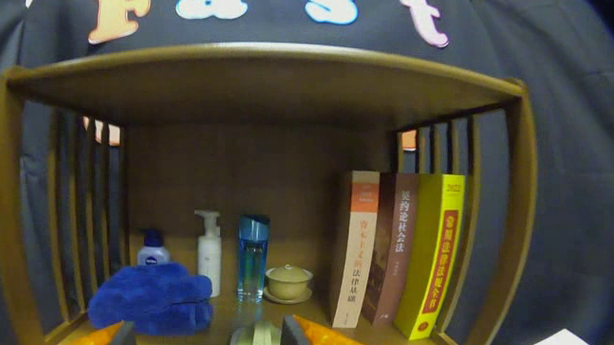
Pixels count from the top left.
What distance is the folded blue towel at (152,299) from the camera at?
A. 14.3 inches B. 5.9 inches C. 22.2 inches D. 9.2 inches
A. 14.3 inches

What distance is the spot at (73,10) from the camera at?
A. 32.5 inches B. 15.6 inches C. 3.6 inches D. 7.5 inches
A. 32.5 inches

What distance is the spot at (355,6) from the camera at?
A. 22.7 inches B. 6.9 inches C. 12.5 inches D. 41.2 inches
D. 41.2 inches

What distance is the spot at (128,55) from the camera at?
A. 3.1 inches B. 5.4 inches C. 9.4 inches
C. 9.4 inches

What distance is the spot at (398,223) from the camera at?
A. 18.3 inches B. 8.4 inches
A. 18.3 inches

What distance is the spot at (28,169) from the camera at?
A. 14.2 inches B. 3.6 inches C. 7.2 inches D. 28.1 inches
D. 28.1 inches

